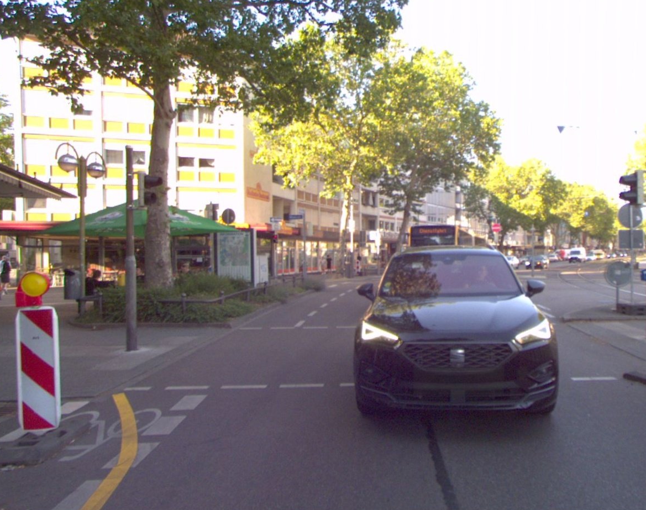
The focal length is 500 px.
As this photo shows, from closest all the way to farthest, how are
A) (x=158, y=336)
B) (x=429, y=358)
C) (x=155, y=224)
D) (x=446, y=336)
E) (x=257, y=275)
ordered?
1. (x=429, y=358)
2. (x=446, y=336)
3. (x=158, y=336)
4. (x=155, y=224)
5. (x=257, y=275)

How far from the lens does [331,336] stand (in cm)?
1035

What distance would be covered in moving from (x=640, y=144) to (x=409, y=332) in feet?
205

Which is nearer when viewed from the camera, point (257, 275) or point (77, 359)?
point (77, 359)

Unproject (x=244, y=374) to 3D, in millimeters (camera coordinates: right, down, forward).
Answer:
(-1078, 1718, 7383)

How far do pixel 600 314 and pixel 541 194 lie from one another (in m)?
67.5

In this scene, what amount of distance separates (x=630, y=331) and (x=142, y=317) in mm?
10269

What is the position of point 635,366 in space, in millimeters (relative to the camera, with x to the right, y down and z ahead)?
(4531, 1608, 6734)

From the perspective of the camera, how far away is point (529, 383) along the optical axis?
147 inches

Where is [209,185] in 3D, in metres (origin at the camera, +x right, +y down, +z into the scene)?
(-7.07, -4.42, 33.50)

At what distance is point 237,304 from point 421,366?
30.0 ft

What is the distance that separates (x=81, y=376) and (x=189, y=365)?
1453mm

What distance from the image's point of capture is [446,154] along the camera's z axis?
41937mm

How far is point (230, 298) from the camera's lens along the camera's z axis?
43.8 ft

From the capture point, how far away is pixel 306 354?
857cm

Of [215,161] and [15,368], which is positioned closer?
[15,368]

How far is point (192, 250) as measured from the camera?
1308 inches

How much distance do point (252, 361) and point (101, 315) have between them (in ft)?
17.3

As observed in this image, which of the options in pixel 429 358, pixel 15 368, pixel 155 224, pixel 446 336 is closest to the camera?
pixel 429 358

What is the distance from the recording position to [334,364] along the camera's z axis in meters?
7.71

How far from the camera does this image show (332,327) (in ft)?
37.5

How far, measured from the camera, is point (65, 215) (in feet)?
105

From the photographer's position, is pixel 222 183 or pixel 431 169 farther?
pixel 431 169
